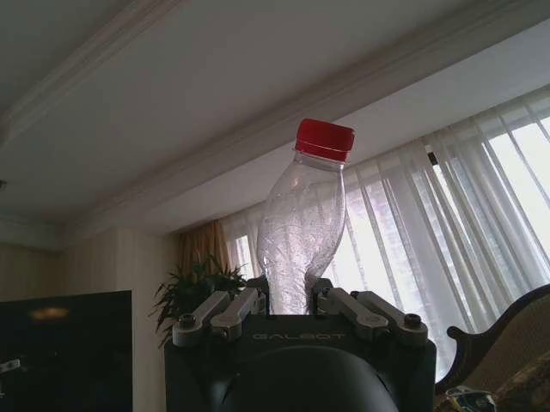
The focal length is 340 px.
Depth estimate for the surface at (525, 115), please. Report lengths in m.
From the viewpoint of this photo, the surface at (525, 115) is 2.338 m away.
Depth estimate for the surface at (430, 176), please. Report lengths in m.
From the viewpoint of this photo, the surface at (430, 176) is 2.521 m away.
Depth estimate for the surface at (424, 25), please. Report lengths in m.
From the viewpoint of this photo, the surface at (424, 25) is 1.803 m away.
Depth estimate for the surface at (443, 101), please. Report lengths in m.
From the viewpoint of this photo, the surface at (443, 101) is 2.078 m away.
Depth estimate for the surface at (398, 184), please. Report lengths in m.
From the viewpoint of this photo, the surface at (398, 184) is 2.624 m away.
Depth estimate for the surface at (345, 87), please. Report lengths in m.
From the viewpoint of this photo, the surface at (345, 87) is 2.024 m away.
